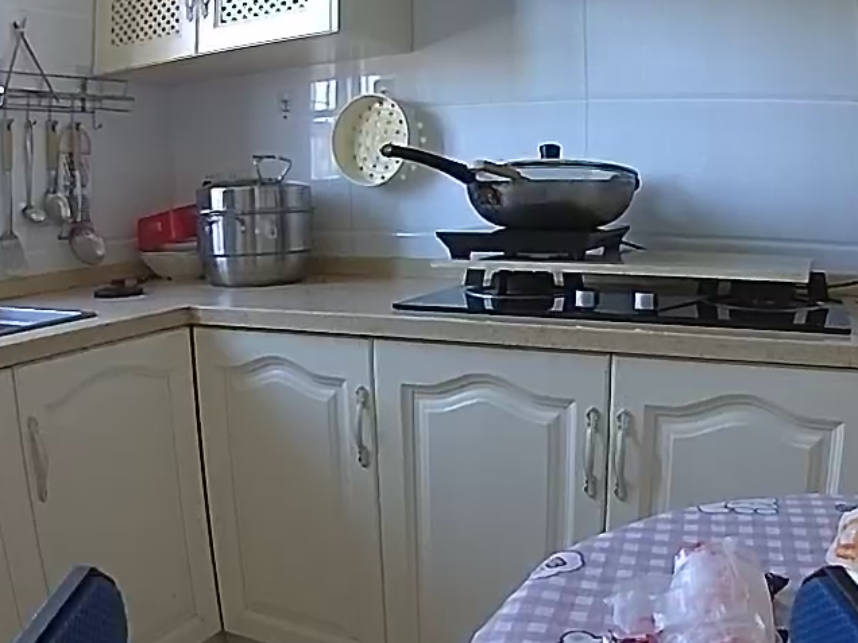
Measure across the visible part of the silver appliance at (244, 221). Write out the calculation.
Actual size ~ 26.5 cm
Endpoints: (197, 221), (310, 221)
Size in pixels = 310 - 197 = 113 px
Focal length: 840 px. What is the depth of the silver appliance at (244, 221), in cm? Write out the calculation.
Distance from the camera = focal length * actual size / size in pixels = 840 * 26.5 / 113 = 197.0 cm
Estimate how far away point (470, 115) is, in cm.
187.0
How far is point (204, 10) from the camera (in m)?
1.763
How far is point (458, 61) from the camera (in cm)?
186.0
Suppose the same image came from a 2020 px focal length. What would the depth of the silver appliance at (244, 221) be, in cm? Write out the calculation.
Distance from the camera = focal length * actual size / size in pixels = 2020 * 26.5 / 113 = 473.7 cm
